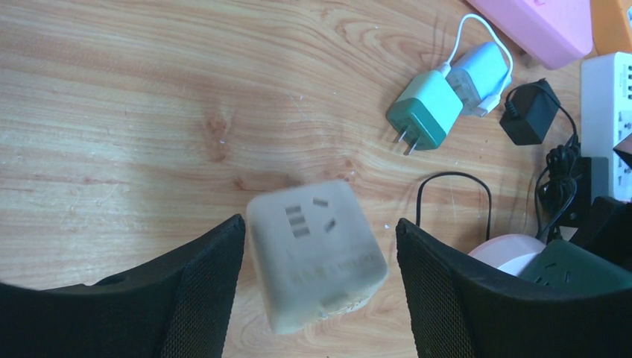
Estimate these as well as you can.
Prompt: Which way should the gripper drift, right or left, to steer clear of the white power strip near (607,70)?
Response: left

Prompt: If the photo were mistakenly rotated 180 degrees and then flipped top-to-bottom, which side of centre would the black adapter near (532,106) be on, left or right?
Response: left

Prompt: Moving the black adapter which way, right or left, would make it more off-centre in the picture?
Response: right

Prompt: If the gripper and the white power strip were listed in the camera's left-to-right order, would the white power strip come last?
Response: yes

